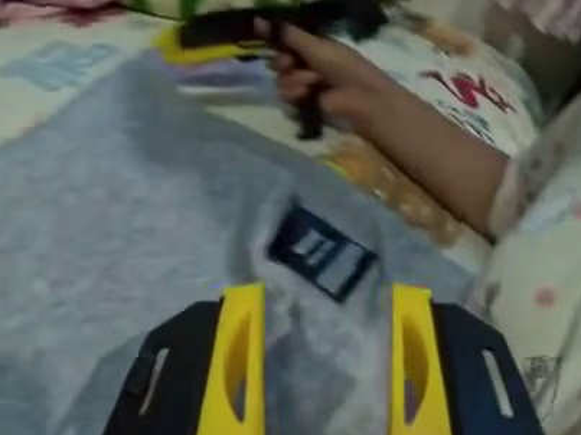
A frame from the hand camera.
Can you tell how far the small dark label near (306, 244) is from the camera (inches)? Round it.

about 14 inches

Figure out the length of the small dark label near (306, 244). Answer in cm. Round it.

about 9 centimetres

